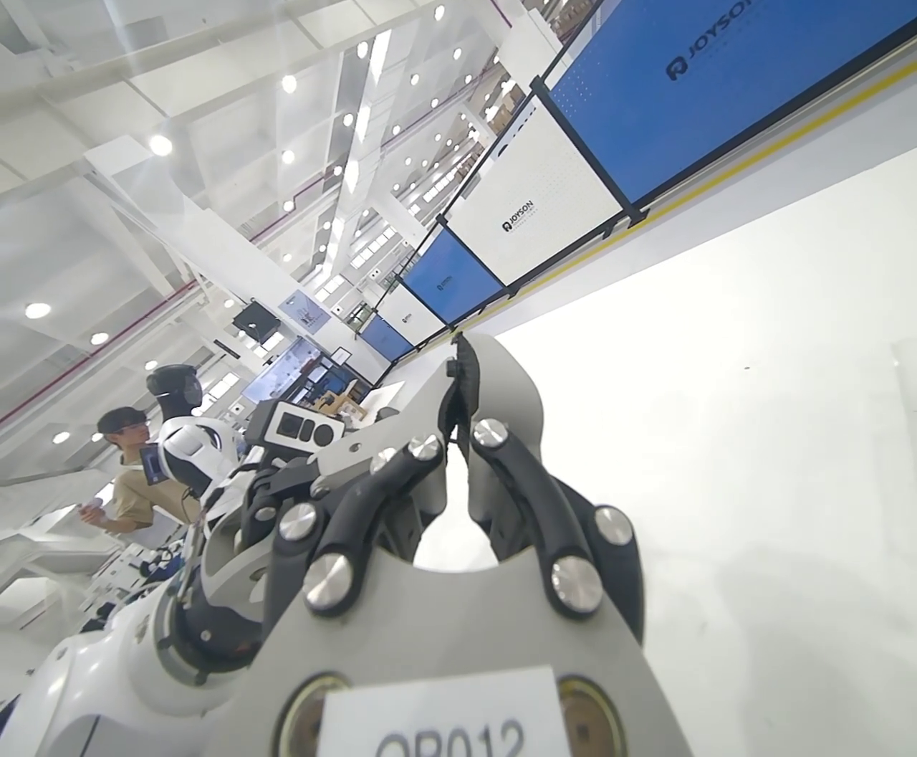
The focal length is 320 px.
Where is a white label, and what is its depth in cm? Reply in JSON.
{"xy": [507, 713], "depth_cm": 4.5}
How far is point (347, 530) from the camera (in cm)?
6.7
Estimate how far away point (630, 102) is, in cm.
166.3
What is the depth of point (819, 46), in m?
1.239
